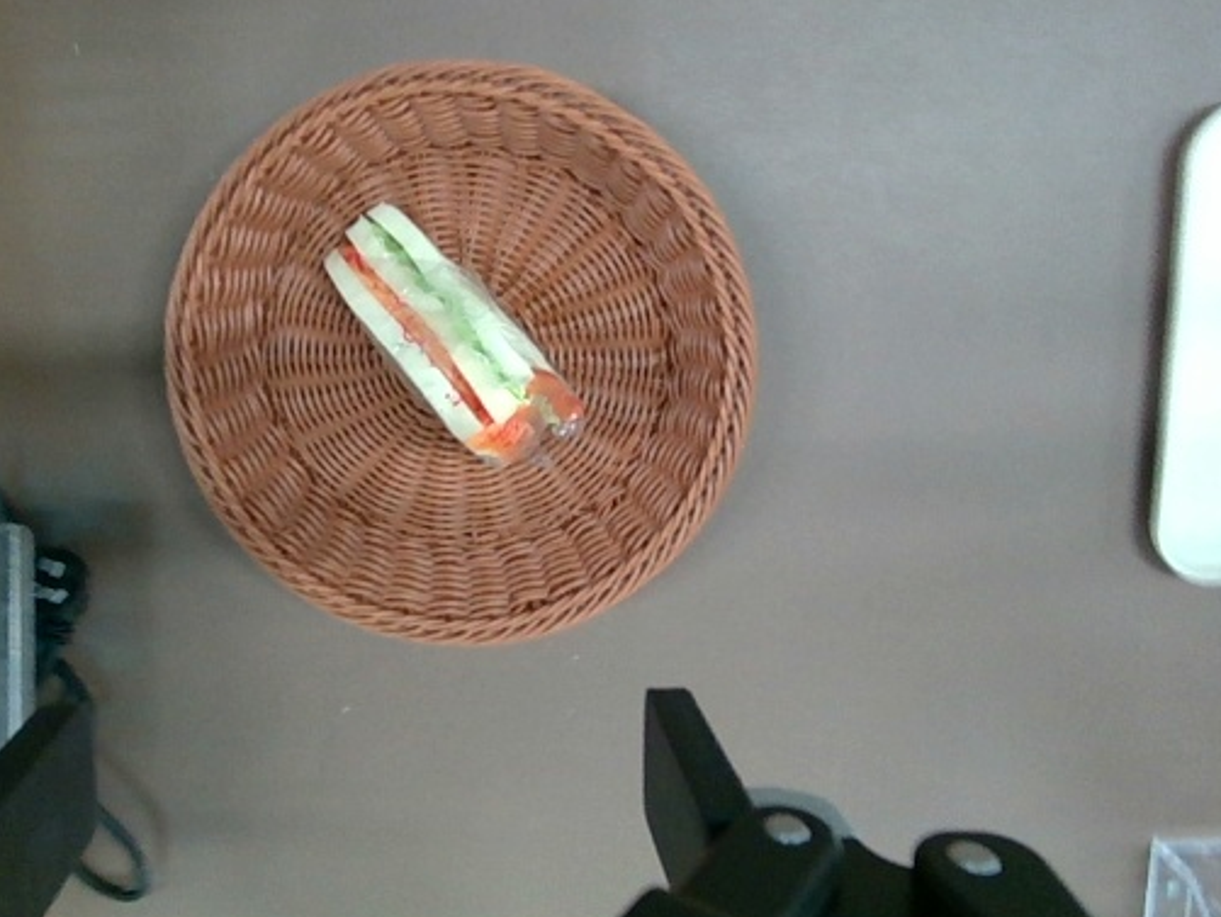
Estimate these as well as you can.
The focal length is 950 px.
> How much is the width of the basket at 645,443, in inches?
Edge to edge, the basket at 645,443 spans 11.5 inches.
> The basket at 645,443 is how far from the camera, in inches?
From the lens, the basket at 645,443 is about 20.3 inches away.
